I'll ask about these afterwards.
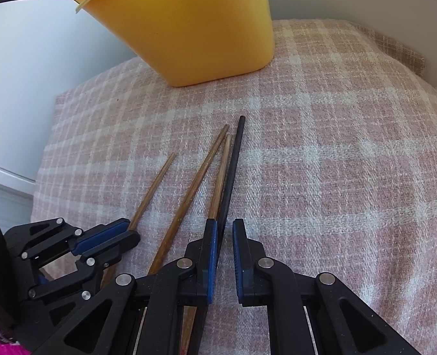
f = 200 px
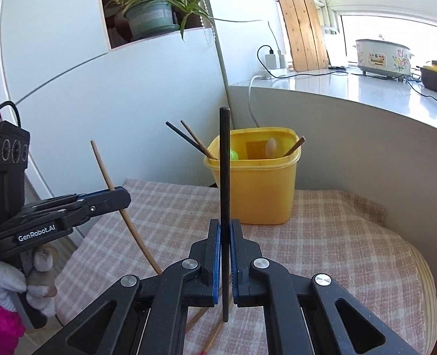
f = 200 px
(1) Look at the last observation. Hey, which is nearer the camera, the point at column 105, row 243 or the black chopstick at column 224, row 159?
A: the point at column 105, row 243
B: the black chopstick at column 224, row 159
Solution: B
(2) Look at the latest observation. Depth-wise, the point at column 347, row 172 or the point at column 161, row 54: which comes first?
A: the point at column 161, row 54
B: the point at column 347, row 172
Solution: B
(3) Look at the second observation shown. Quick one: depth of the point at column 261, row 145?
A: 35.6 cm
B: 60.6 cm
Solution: A
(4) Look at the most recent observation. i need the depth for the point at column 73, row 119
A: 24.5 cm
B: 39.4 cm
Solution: B
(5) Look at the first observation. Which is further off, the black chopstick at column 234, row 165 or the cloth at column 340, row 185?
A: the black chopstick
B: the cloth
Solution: A
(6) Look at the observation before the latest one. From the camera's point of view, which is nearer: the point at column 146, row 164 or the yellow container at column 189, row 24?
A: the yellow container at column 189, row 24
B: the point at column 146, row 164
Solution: A
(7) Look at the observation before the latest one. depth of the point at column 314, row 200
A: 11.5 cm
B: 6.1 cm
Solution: A
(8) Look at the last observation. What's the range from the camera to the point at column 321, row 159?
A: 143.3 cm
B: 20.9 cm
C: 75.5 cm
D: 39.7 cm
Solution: D
